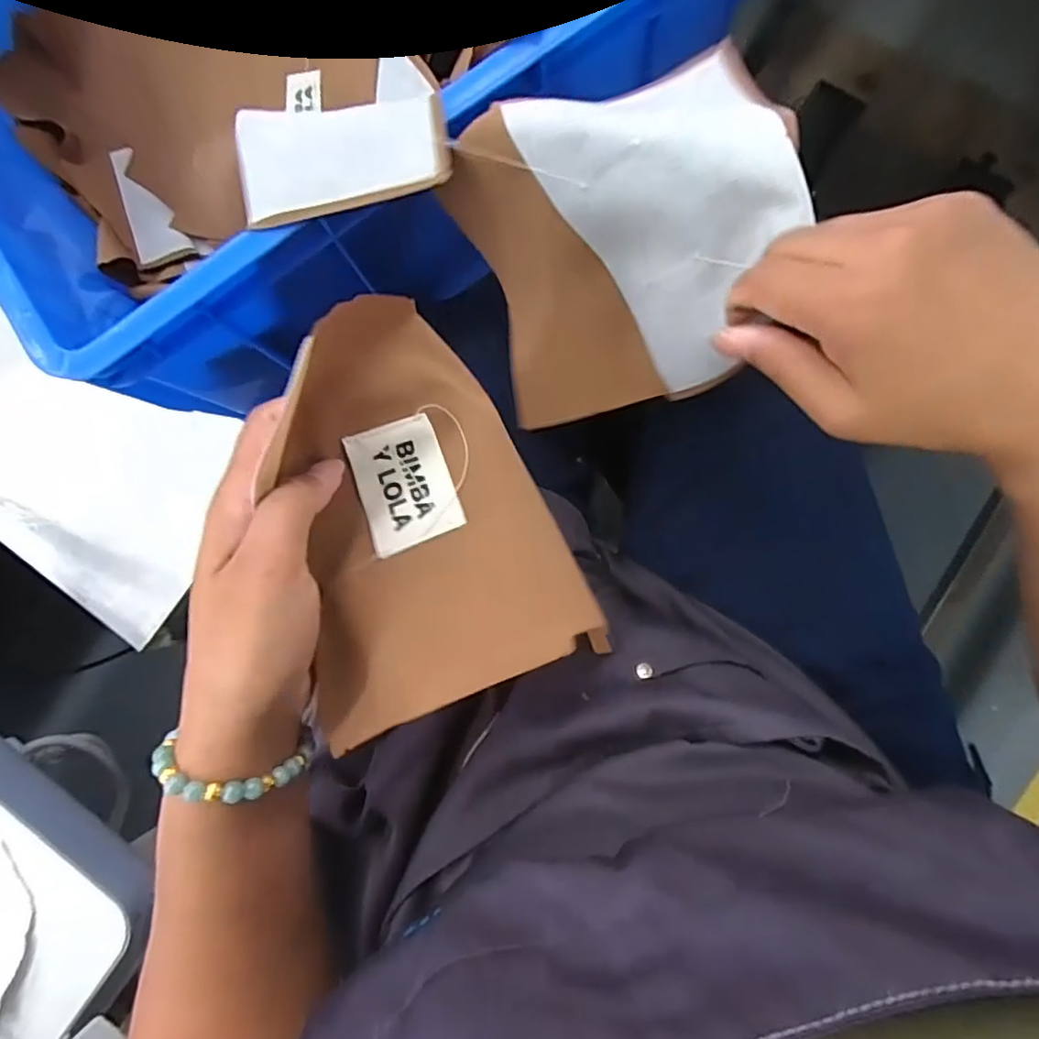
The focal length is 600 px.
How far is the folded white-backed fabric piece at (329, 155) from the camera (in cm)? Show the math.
Edge pixels: (240, 173), (447, 144)
True size ≈ 11.9 cm
Size in the image = √((447 - 240)² + (173 - 144)²) = 209 px
Depth = focal length × true size / size in the image = 600 × 11.9 / 209 = 34.2 cm
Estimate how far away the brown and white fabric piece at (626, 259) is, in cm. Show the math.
Edge pixels: (459, 228), (791, 137)
True size ≈ 18.9 cm
Size in the image = √((791 - 459)² + (228 - 137)²) = 344 px
Depth = focal length × true size / size in the image = 600 × 18.9 / 344 = 33.0 cm
